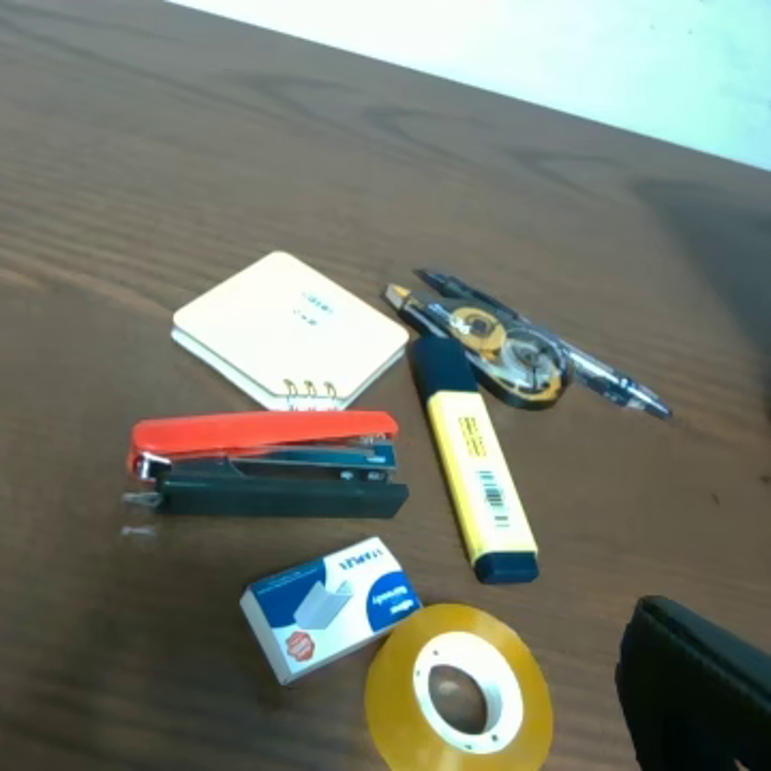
Suppose the picture were reflected as in a mirror. Where would the tape roll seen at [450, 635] sit relative to the gripper, right or left?
left
Were the tape roll dragged directly toward the gripper, would it drift right or left in this view?
left
